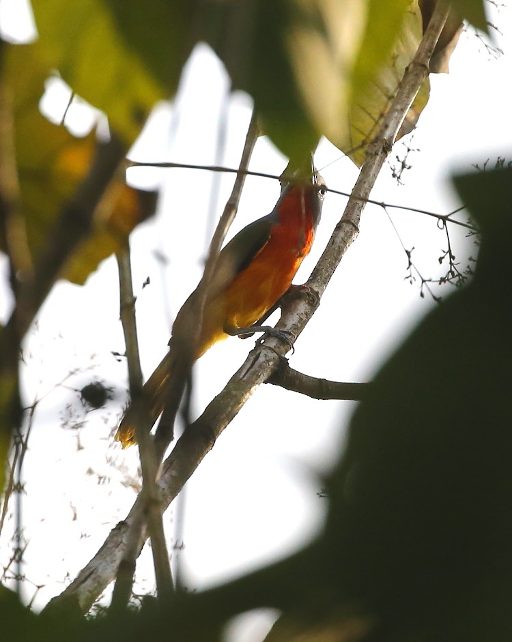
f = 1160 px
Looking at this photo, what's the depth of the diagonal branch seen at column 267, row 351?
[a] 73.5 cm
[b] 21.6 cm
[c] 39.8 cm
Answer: a
